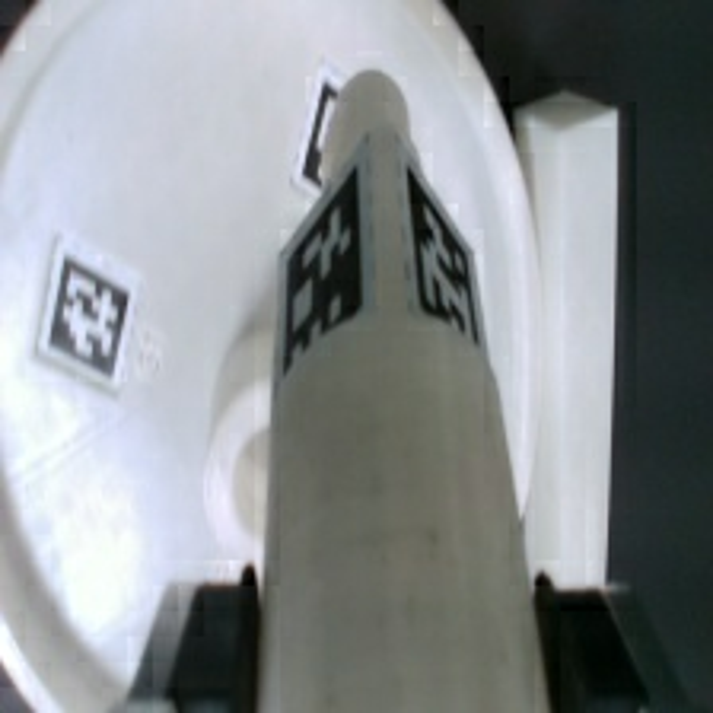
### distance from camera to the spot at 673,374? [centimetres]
Approximately 23.0 centimetres.

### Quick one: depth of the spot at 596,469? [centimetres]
Maybe 19.8 centimetres.

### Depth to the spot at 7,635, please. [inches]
Depth: 6.9 inches.

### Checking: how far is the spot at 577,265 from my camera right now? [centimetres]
It's roughly 17.7 centimetres from the lens.

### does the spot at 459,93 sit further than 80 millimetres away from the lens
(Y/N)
Y

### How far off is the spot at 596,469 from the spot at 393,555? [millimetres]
Close to 159 millimetres.

